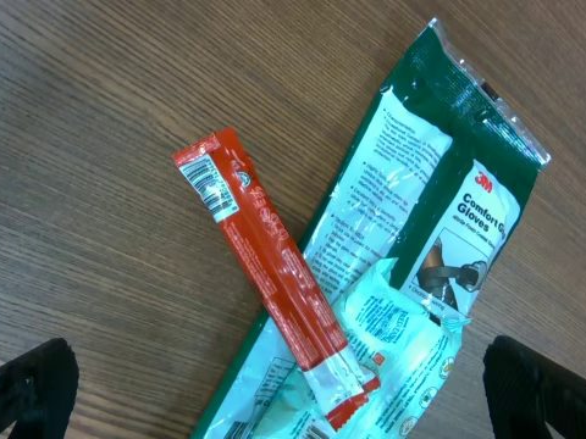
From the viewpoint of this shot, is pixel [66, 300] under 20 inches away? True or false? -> true
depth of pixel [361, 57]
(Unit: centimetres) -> 22.3 centimetres
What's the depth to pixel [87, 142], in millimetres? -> 174 millimetres
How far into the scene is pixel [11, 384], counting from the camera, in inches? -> 2.7 inches
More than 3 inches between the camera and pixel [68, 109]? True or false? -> true
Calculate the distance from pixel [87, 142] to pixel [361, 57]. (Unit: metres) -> 0.150 metres
